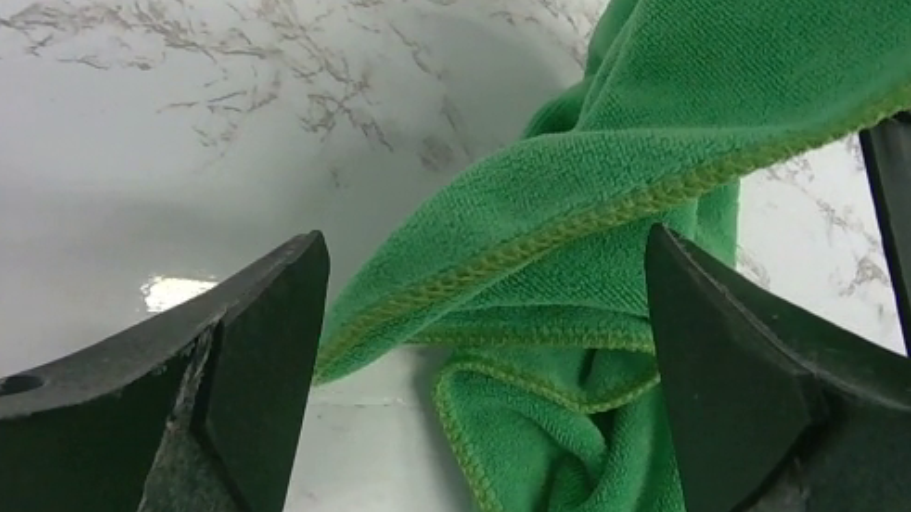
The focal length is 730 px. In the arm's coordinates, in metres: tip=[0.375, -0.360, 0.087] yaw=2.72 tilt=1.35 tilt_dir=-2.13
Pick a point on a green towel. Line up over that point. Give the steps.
Green towel: at (778, 25)
Where the gripper would land: (461, 260)
Offset right in the image ≈ 0.045 m
Offset up in the image ≈ 0.044 m
Image right, in the arm's axes = (cos(yaw), sin(yaw)) = (cos(2.72), sin(2.72)) = (-0.912, 0.409)
Image up, in the arm's axes = (-sin(yaw), cos(yaw)) = (-0.409, -0.912)
Move = offset right × image right + offset up × image up = 0.045 × (-0.912, 0.409) + 0.044 × (-0.409, -0.912) = (-0.059, -0.022) m
Target = tip + move = (0.375, -0.360) + (-0.059, -0.022) = (0.316, -0.382) m
Distance to move = √((-0.059)² + (-0.022)²) = 0.063 m
Already lined up (within 0.02 m)? 0.063 ≥ 0.02, so no
